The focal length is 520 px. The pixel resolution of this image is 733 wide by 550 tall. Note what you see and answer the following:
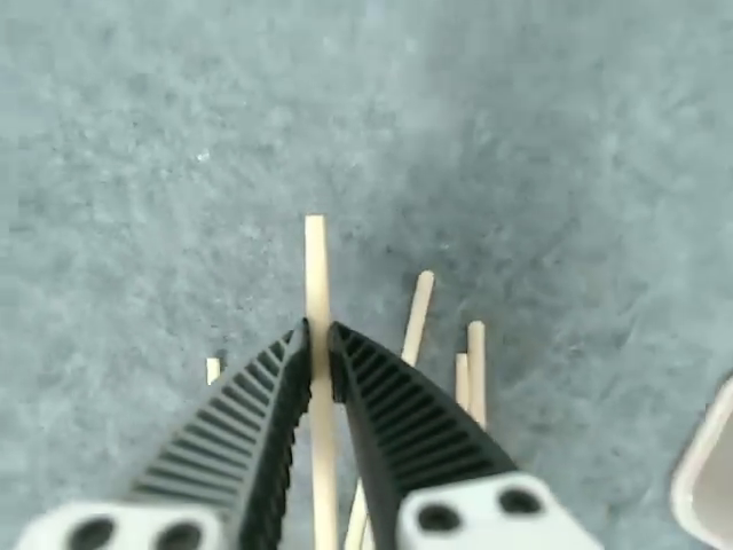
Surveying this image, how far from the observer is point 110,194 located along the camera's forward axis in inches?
7.53

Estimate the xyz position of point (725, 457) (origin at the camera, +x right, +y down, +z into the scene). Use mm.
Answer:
(138, 67, 196)

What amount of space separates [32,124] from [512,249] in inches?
7.22

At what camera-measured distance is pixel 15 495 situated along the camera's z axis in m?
0.190

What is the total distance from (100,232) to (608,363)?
19.9 centimetres

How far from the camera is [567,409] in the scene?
19.8 centimetres

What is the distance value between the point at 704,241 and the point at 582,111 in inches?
2.70

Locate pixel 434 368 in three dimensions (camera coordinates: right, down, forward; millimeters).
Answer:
(27, 33, 197)

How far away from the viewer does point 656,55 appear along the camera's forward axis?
0.655 feet

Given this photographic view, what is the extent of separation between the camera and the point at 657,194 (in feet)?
0.651

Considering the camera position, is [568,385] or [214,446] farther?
[568,385]

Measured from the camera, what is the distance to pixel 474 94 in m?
0.195

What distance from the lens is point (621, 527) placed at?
19.5 cm

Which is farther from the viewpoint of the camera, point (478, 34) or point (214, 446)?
point (478, 34)

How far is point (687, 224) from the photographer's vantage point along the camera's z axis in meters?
0.199

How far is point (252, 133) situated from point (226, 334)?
7.5 cm

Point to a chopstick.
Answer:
(317, 264)
